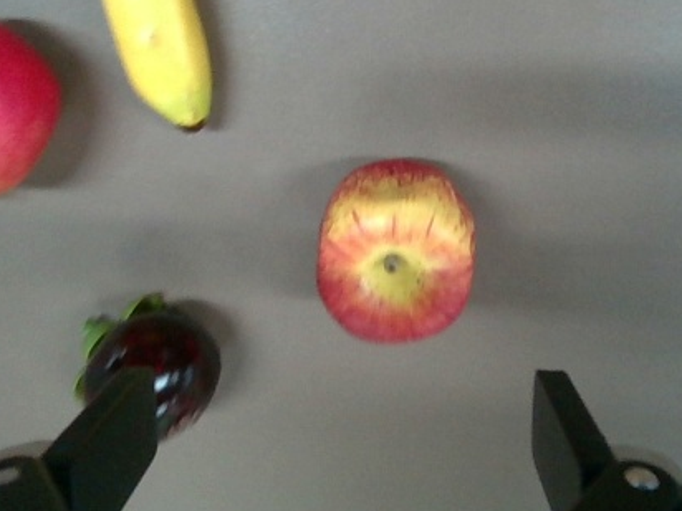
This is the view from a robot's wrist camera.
To tow the small dark fruit located at (x=156, y=336) farther from the apple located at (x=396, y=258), which way should the robot drag it, left or right? left
Looking from the camera, on which side of the apple would you fail to find the small dark fruit located at (x=156, y=336), right or left? right
If a printer prints this photo starting from its bottom edge, which of the small dark fruit located at (x=156, y=336) or the apple gets printed first? the small dark fruit
